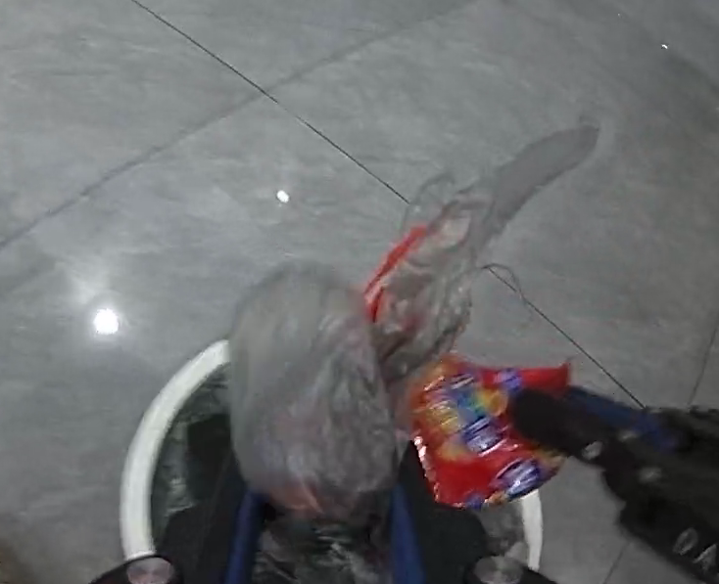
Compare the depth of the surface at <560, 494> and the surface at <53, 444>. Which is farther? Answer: surface at <560, 494>
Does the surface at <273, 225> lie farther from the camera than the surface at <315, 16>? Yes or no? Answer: no
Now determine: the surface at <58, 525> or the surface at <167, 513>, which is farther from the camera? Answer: surface at <58, 525>
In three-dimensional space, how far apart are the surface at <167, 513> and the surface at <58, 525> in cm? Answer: 28
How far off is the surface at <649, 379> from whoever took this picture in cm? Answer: 78
